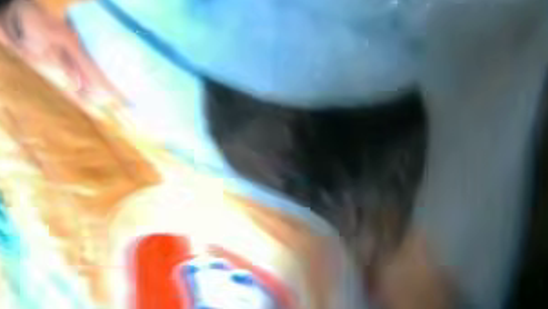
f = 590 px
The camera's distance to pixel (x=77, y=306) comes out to 10.2 cm.
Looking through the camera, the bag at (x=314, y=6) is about 7.7 cm away.
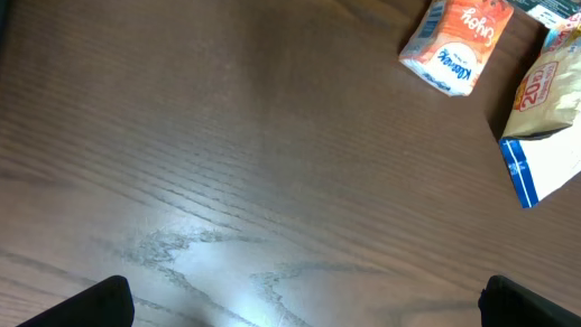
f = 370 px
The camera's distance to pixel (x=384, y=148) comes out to 28.5 cm.
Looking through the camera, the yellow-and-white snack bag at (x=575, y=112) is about 24.3 cm away.
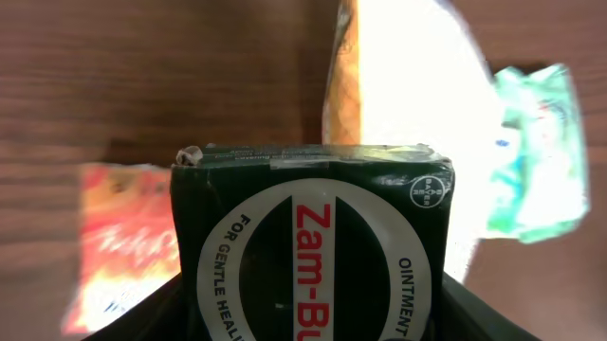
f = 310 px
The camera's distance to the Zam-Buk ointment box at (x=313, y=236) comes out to 6.7 cm.
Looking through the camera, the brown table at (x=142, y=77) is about 16.4 cm away.
